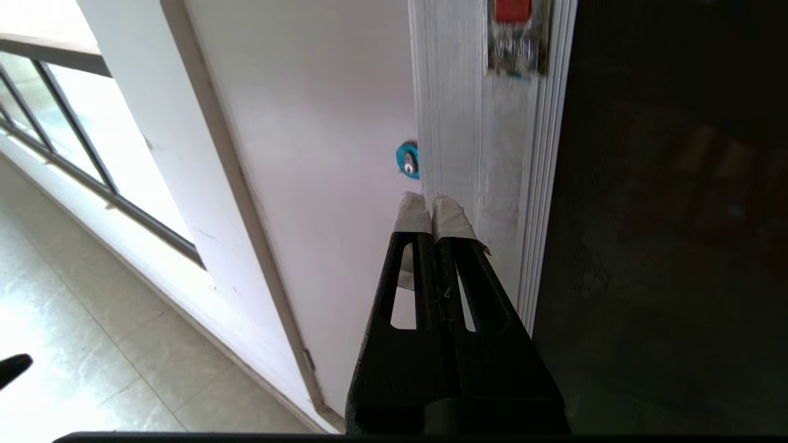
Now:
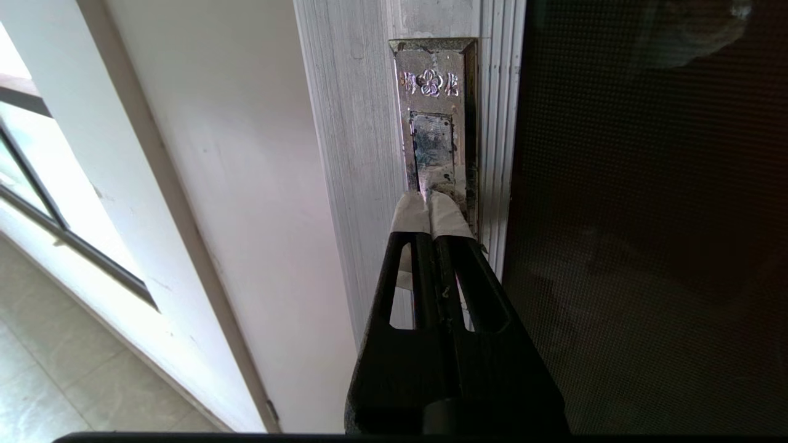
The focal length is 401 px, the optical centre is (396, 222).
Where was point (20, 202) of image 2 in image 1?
[75, 170]
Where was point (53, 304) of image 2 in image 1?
[104, 267]
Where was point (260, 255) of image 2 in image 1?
[306, 194]
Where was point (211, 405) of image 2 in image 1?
[250, 359]
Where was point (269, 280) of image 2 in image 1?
[313, 219]
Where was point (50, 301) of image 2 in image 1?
[102, 264]
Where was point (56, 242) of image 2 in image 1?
[108, 206]
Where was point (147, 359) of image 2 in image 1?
[190, 318]
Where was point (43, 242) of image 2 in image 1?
[96, 207]
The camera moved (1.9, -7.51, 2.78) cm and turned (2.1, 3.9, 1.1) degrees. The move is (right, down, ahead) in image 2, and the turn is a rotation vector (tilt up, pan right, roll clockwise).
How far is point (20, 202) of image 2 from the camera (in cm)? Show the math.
Same point in image 1: (75, 170)
Lens distortion: small
With the camera's turn undone = (75, 170) rotated by (-2.1, -3.9, -1.1) degrees = (28, 189)
Disparity in y = 189 - 202 = -13 px
Pixels from centre = 189 - 222 = -33 px
Depth = (focal length * move down - pixels from centre * move ahead) / disparity = (401 * (-7.51) - (-33) * 2.78) / (-13) = (-3011.51 - (-91.74)) / (-13) = -2919.77 / (-13) = 224.6 cm
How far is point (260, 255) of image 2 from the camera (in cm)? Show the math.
Same point in image 1: (306, 194)
Lens distortion: small
With the camera's turn undone = (306, 194) rotated by (-2.1, -3.9, -1.1) degrees = (277, 210)
Disparity in y = 210 - 255 = -45 px
Pixels from centre = 210 - 222 = -12 px
Depth = (focal length * move down - pixels from centre * move ahead) / disparity = (401 * (-7.51) - (-12) * 2.78) / (-45) = (-3011.51 - (-33.36)) / (-45) = -2978.15 / (-45) = 66.2 cm
